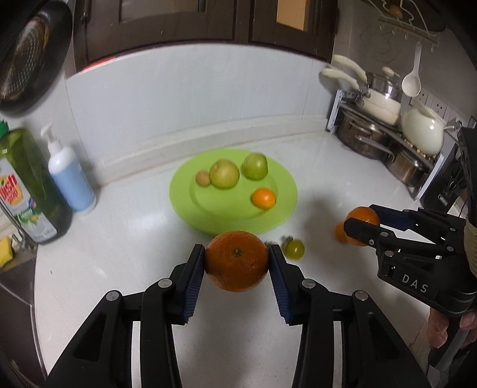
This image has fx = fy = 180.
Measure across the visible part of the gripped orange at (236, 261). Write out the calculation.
True size ≈ 3.9 cm
Edge pixels: (236, 230), (236, 292)
Size in the image = 292 - 230 = 62 px
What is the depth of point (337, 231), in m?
0.257
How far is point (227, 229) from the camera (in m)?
0.252
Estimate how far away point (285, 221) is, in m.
0.265
